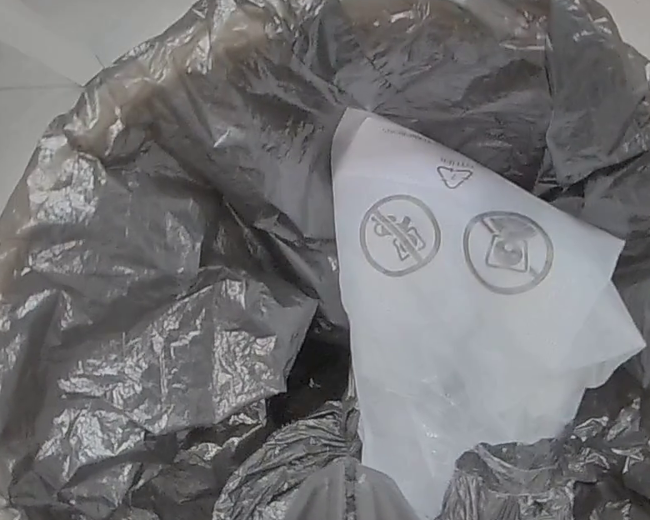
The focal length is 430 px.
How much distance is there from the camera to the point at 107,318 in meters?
0.099

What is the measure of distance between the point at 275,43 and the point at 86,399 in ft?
0.319

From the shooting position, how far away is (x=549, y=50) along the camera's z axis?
8.0cm

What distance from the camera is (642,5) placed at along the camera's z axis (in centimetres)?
31.1

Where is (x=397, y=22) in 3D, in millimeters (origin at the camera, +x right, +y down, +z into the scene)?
(15, -50, 83)

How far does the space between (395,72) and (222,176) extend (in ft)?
0.160

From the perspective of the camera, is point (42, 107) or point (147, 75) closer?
point (147, 75)

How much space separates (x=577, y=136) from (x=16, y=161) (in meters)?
0.454

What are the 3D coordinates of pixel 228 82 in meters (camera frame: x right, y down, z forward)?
(-0.021, -0.038, 0.088)

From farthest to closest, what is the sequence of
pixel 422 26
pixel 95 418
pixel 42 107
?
pixel 42 107
pixel 95 418
pixel 422 26

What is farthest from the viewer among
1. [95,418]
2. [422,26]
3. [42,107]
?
[42,107]

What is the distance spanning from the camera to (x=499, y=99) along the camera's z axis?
0.096 meters

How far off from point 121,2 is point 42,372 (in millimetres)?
392

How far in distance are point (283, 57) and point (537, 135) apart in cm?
6.9

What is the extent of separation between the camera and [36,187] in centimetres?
8.5

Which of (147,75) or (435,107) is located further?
(435,107)

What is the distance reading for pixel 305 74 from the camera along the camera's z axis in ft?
0.307

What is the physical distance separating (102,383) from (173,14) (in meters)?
0.361

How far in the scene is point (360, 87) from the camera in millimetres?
99

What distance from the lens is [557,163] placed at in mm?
102

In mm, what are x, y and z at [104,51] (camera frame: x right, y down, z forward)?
(-206, -192, 352)

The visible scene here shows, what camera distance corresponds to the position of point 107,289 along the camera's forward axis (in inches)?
3.74
